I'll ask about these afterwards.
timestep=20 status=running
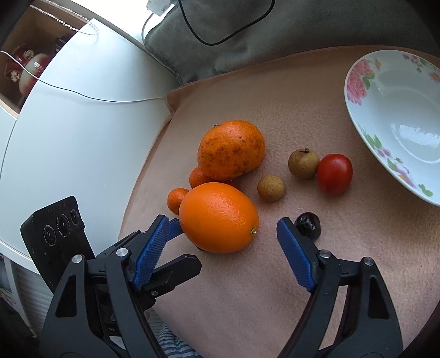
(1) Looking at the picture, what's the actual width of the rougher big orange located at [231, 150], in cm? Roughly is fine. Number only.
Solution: 7
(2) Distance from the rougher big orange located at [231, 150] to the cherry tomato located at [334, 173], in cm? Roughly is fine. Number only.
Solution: 9
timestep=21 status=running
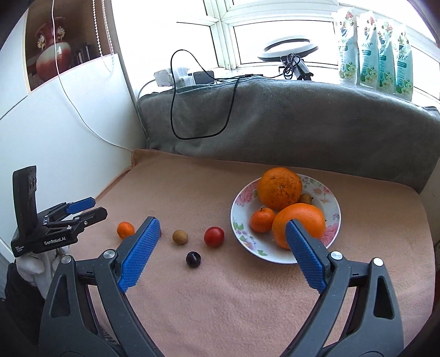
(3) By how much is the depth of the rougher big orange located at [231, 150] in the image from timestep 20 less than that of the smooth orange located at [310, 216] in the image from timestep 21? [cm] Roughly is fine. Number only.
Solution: 4
